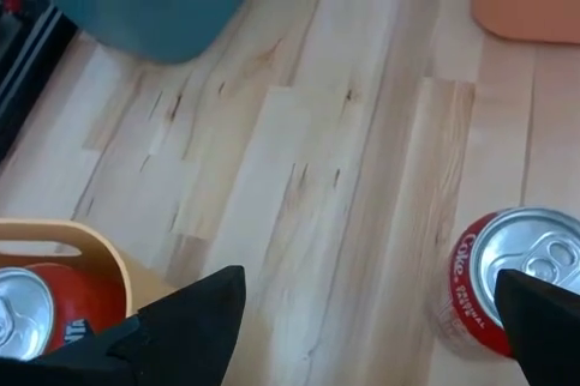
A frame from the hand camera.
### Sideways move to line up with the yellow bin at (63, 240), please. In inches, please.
Laterally, the yellow bin at (63, 240) lies away from the gripper tips by 6.1 in left.

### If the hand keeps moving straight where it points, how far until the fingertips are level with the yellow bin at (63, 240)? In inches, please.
Looking down the gripper's axis, the fingertips are behind the yellow bin at (63, 240) by 3.5 in.

